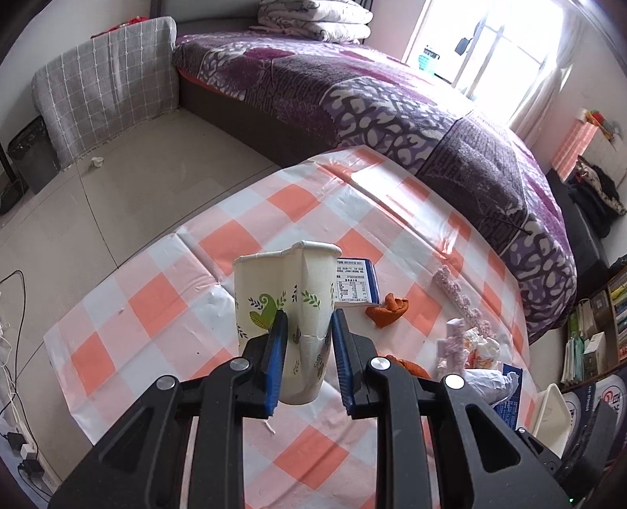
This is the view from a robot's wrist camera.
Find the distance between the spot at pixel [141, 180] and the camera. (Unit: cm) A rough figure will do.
Approximately 64 cm.
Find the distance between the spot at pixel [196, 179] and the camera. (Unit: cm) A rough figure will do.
Approximately 69 cm.
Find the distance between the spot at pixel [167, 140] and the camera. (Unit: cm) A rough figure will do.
Approximately 77 cm.
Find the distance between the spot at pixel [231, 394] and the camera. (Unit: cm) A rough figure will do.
Approximately 6 cm.
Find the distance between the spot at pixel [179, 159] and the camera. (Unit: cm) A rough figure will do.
Approximately 73 cm.
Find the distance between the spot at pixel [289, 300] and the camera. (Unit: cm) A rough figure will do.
Approximately 11 cm.
